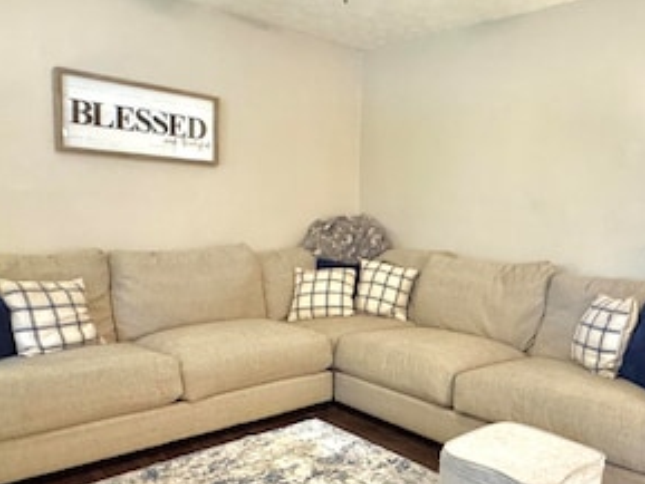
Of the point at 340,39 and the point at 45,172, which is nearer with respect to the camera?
the point at 45,172

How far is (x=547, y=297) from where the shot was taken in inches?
121

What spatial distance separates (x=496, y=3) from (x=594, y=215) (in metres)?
1.38

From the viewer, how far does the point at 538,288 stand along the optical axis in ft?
10.2

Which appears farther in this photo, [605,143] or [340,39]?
[340,39]

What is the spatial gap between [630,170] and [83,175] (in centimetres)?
309

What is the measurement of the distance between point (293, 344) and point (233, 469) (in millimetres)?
782

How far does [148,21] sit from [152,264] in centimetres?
145

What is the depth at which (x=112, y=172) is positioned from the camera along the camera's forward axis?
3.62m

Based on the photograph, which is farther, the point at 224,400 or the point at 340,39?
the point at 340,39

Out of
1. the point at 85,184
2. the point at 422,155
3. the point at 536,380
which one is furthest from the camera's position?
the point at 422,155

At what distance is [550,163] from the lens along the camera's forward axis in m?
3.37

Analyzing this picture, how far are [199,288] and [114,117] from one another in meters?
1.10

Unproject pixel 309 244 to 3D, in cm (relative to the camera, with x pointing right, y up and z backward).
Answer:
(-6, -4, -433)

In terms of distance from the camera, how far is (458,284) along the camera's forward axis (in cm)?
347

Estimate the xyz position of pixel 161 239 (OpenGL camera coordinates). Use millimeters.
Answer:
(-971, -9, -3818)

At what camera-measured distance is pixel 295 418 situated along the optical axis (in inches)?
129

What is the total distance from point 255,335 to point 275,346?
0.15 m

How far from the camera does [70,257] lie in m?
3.31

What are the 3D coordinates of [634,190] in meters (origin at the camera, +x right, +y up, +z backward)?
(1.74, 0.28, -2.96)

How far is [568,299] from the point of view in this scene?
2961 mm

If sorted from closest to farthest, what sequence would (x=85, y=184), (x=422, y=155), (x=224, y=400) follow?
1. (x=224, y=400)
2. (x=85, y=184)
3. (x=422, y=155)

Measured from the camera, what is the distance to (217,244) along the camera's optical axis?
4020mm
